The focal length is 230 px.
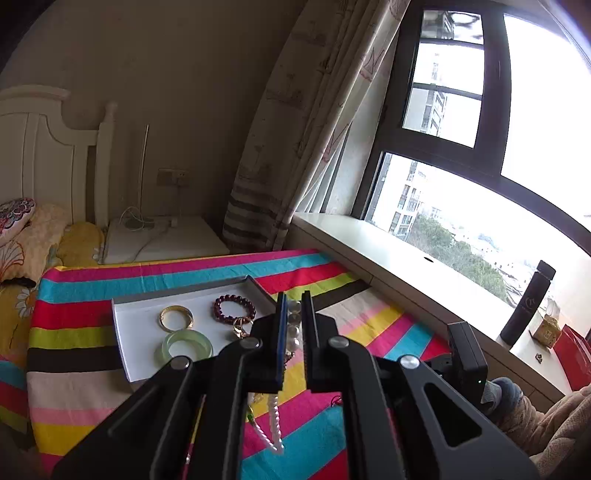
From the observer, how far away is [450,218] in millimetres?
818

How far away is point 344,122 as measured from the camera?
0.726 m

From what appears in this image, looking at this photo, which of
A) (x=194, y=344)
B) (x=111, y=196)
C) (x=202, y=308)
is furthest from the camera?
(x=111, y=196)

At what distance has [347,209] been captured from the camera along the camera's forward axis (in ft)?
3.676

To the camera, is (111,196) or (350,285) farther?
(111,196)

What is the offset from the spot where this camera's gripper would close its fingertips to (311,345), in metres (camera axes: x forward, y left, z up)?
(-0.052, -0.007, -0.003)

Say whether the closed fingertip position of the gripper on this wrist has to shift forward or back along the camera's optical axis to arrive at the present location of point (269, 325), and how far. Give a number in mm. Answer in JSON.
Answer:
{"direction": "back", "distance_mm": 36}

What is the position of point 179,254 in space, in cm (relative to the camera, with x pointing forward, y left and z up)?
(77.0, 42.6, -4.4)

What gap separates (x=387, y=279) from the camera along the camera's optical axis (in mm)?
603

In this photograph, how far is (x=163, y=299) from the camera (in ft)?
1.150

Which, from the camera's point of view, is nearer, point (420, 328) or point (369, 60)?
point (420, 328)

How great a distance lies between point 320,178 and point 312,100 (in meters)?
0.334

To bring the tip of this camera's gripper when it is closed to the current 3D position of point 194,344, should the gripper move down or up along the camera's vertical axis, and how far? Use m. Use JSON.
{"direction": "down", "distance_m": 0.120}

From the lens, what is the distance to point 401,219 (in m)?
1.003

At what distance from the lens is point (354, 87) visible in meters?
0.665

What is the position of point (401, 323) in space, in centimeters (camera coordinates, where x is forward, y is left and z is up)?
(49.6, -26.6, -19.9)

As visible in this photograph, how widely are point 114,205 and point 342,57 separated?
1173mm

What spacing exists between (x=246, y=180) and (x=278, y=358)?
3.118 feet

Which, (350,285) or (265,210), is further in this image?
(265,210)

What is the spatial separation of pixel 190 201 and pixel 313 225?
0.699m

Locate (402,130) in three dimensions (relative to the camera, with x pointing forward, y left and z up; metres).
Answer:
(0.897, -0.512, 0.530)

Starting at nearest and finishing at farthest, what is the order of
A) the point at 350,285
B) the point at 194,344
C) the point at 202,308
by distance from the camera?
1. the point at 194,344
2. the point at 202,308
3. the point at 350,285

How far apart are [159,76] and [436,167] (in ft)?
4.280

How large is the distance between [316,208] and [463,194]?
2.184ft

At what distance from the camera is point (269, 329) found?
0.297 feet

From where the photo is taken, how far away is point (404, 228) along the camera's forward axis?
995 millimetres

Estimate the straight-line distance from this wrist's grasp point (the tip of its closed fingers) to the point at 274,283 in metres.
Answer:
0.404
